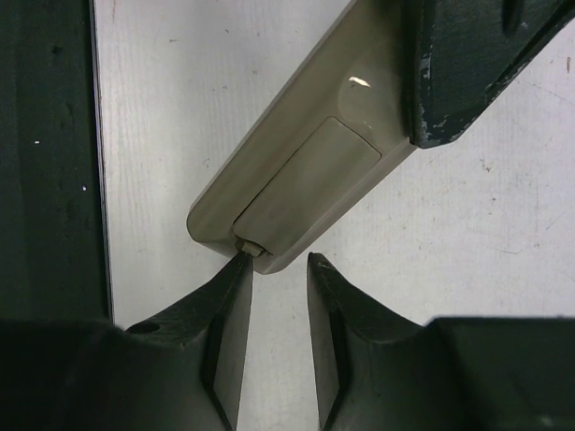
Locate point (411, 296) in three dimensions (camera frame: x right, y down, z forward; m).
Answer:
(0.090, 0.059, 0.266)

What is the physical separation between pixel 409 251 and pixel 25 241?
0.242 meters

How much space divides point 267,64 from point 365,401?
215 millimetres

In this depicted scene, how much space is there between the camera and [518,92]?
281 mm

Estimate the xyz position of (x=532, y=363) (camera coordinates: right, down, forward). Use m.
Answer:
(0.022, 0.013, 0.032)

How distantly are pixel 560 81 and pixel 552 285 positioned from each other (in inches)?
6.45

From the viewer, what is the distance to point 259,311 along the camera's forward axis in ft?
0.782

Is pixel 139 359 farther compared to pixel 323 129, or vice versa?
pixel 323 129

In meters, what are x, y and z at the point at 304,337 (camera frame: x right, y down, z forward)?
(0.011, 0.082, 0.247)

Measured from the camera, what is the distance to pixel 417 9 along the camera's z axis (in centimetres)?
8.4

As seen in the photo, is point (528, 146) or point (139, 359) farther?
point (528, 146)

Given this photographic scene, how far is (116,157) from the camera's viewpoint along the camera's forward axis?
0.213m

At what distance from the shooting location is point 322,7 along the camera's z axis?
0.781ft

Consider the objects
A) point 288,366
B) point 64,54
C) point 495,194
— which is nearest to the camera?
point 64,54

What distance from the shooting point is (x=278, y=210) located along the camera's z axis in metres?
0.130

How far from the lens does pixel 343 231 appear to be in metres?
0.250

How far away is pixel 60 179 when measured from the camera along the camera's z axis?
20.6cm

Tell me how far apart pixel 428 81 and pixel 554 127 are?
26.7 centimetres

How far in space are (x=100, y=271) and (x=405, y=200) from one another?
0.666 ft

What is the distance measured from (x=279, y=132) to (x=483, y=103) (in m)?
0.060

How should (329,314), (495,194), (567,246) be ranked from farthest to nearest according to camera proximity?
(567,246), (495,194), (329,314)

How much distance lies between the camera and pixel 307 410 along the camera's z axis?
0.250 m

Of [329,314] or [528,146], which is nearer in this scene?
[329,314]
